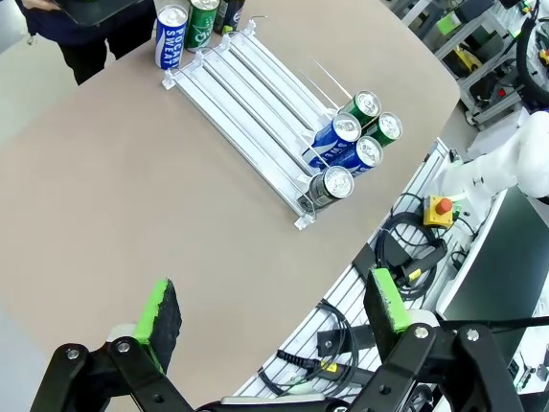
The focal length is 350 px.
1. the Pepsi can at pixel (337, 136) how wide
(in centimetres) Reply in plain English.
From the image, the width of the Pepsi can at pixel (337, 136) is estimated at 5 centimeters.
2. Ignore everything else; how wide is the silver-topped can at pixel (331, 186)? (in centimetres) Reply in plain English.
The width of the silver-topped can at pixel (331, 186) is 5 centimeters.
